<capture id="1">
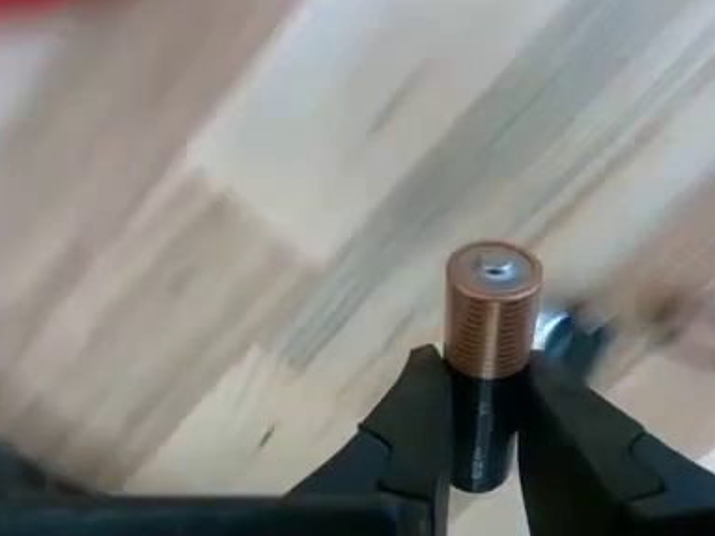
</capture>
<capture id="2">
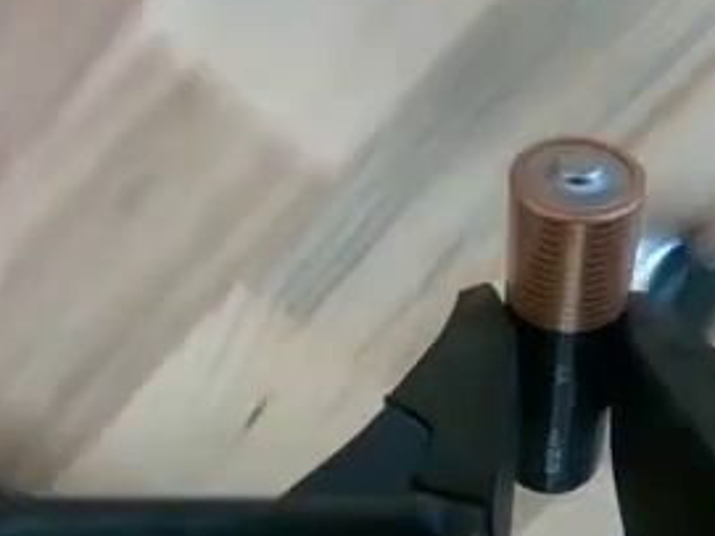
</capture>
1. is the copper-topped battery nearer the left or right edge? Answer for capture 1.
right
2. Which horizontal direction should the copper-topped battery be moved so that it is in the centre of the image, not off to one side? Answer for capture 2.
left
